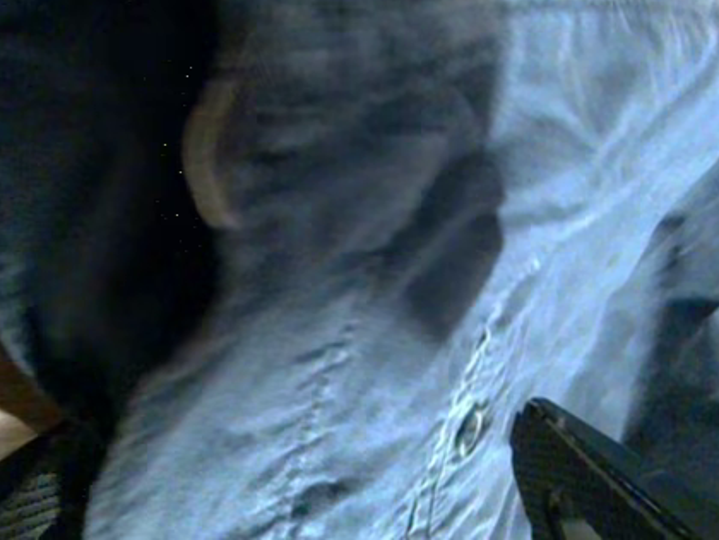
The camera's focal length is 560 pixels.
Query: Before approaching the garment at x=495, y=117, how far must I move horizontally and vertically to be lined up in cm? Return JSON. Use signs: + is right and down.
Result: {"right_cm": 4.3, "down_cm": -3.9}
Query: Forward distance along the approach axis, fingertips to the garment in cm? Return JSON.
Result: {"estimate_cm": 5.8}
